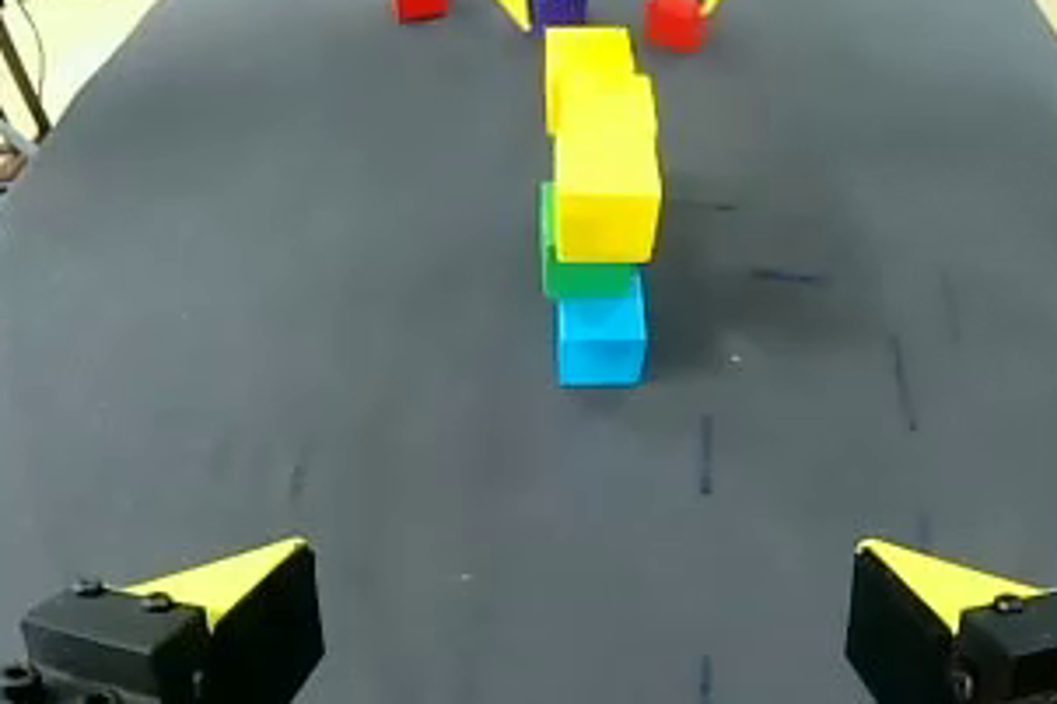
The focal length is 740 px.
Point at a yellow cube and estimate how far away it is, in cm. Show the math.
Position in the image: (607, 176)
Edges: (607, 127), (607, 260)
Size in pixels = 260 - 127 = 133 px
Real size ≈ 4.1 cm
Depth = focal length × real size / size in pixels = 740 × 4.1 / 133 = 22.8 cm
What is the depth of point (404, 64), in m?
0.389
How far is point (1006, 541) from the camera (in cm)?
24.1
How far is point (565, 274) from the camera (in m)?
0.250
